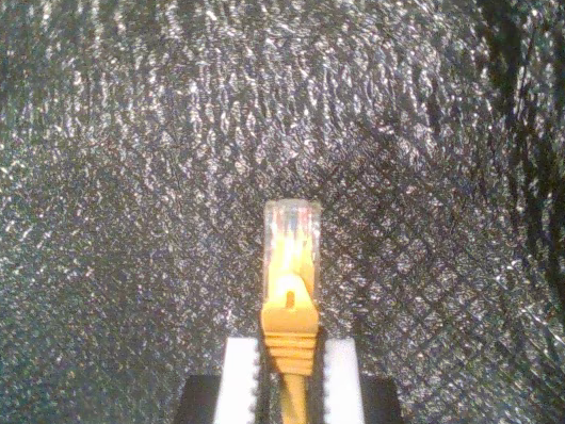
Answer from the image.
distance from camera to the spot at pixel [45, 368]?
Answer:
Approximately 32.6 cm.
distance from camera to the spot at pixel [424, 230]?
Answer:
Maybe 27.6 cm.
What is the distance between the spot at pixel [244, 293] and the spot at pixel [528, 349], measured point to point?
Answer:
Close to 12.5 cm.
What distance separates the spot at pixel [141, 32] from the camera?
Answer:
It's 29.9 cm away.
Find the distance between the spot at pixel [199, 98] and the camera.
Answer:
About 29.5 cm from the camera.
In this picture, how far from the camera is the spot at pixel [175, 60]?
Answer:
The camera is 29.6 cm from the spot at pixel [175, 60].
